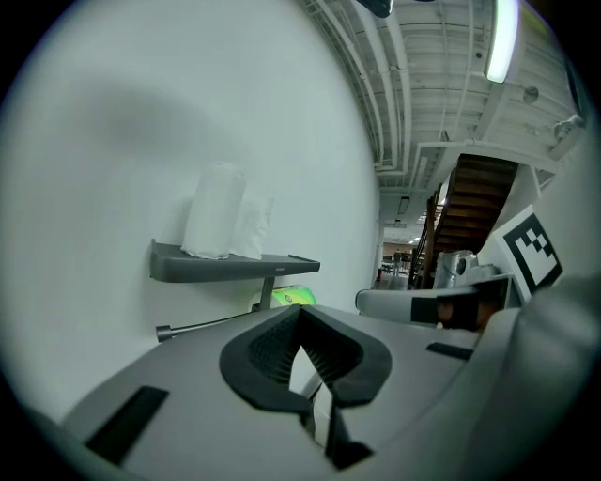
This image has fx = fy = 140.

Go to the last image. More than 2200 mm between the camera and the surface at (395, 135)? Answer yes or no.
No.
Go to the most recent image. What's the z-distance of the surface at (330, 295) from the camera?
644 mm.
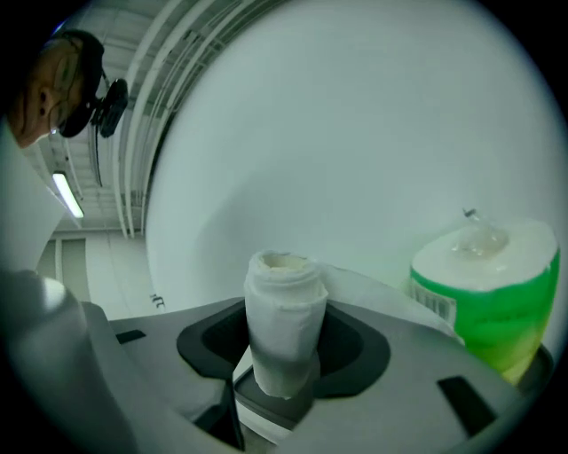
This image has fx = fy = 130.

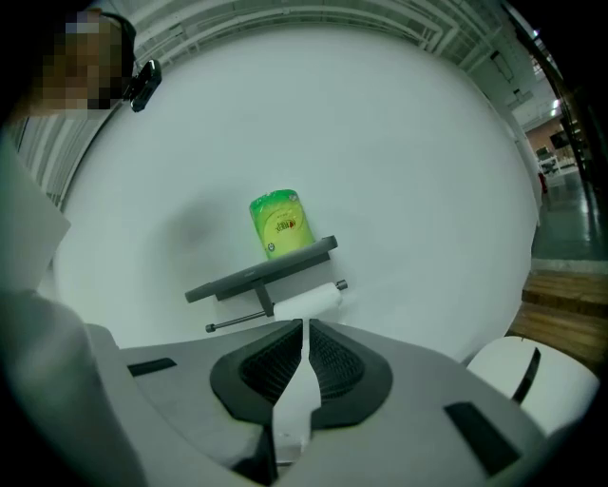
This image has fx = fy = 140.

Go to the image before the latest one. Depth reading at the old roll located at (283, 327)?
60 mm.
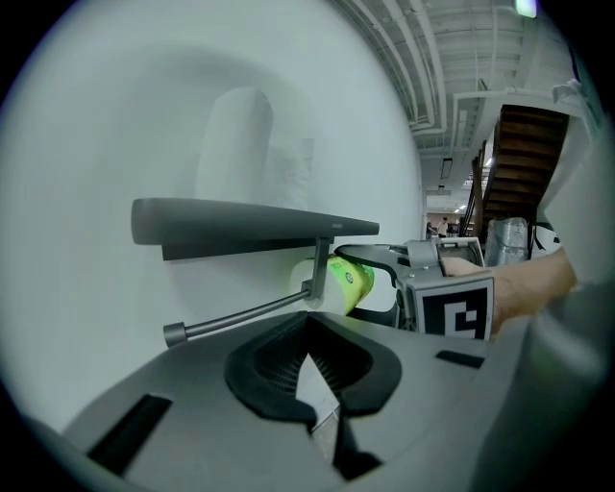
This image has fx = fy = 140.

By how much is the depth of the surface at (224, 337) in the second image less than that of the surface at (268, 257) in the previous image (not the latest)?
177 mm.
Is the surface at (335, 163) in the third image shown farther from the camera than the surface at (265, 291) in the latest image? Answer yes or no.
Yes.
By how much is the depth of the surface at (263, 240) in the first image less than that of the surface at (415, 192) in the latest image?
1171 mm.
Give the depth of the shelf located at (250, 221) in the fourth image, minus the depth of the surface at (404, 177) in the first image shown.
-2213 mm.
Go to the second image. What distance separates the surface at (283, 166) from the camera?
153 mm.
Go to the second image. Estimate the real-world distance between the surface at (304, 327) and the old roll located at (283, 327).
11 mm.
